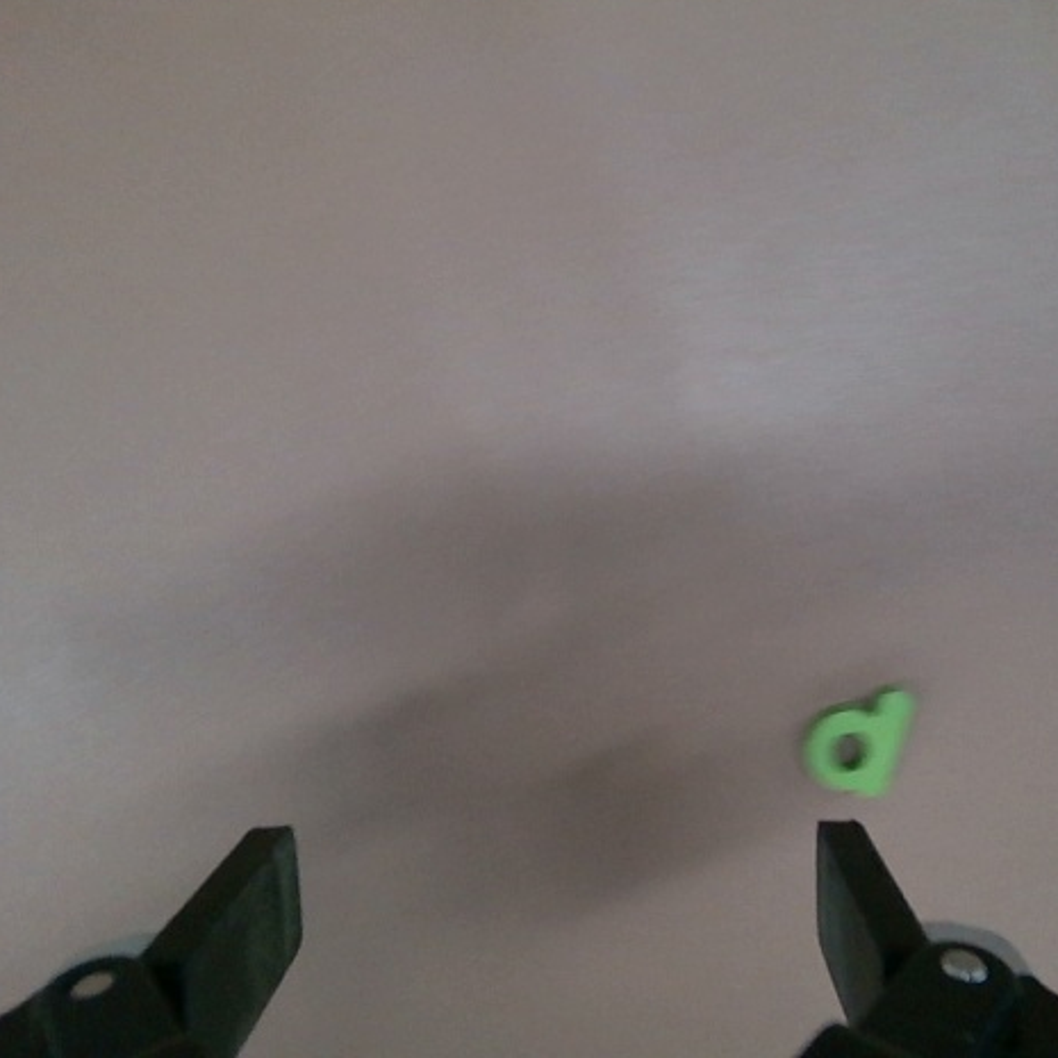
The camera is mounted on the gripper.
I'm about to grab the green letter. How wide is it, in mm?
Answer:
That'd be about 26 mm.
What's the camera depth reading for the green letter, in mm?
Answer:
Around 258 mm.
